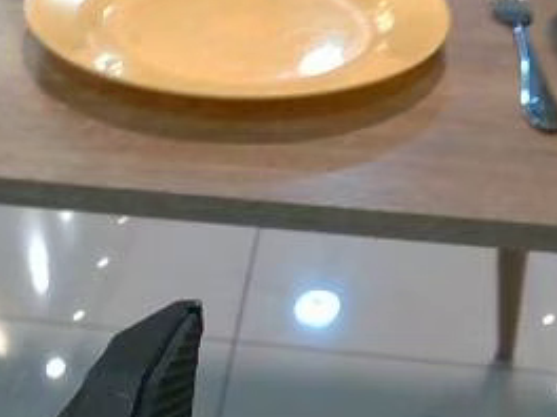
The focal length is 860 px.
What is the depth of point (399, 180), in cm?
33.3
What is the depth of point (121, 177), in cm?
32.2
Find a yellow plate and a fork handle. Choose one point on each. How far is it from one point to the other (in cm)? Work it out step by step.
Yellow plate: at (228, 13), depth ~ 44.2 cm
Fork handle: at (543, 112), depth ~ 37.2 cm
Difference across the image ~ 15.6 cm
Depth difference = 44.2 - 37.2 = 7.0 cm
Distance = sqrt(difference across the image**2 + depth difference**2) = sqrt(15.6**2 + 7.0**2) = 17.1 cm
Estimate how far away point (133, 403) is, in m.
0.078
